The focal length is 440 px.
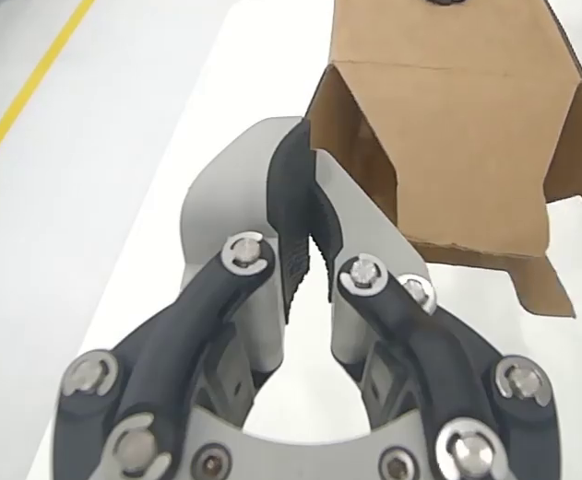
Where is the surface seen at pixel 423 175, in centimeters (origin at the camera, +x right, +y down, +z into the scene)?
(3.9, -1.9, 12.7)

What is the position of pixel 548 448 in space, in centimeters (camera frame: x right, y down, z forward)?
(3.8, 3.0, 6.7)

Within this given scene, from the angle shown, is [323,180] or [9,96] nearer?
[323,180]

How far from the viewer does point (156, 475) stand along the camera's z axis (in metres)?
0.063

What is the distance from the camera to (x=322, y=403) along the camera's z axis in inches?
17.31

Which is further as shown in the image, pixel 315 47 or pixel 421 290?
pixel 315 47

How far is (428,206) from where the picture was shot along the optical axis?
125 mm

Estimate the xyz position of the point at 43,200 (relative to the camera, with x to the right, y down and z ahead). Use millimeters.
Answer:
(-899, -140, 1609)

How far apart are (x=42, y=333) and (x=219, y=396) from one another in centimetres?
153.3

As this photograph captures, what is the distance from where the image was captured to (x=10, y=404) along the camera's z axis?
4.433ft

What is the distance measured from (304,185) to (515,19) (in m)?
0.103

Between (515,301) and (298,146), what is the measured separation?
1.225 feet

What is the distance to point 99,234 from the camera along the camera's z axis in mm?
1467

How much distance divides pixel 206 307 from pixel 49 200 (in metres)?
1.749

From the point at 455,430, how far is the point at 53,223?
1.712m

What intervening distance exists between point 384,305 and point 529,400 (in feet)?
0.087

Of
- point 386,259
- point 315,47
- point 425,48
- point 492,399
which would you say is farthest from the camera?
point 315,47

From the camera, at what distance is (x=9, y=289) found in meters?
1.505

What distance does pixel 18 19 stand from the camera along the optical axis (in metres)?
2.209

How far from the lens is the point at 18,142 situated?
1786 millimetres

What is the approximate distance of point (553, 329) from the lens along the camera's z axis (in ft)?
1.297

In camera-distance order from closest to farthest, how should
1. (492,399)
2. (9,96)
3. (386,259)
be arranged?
(492,399) → (386,259) → (9,96)

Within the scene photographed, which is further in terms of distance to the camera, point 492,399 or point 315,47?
point 315,47
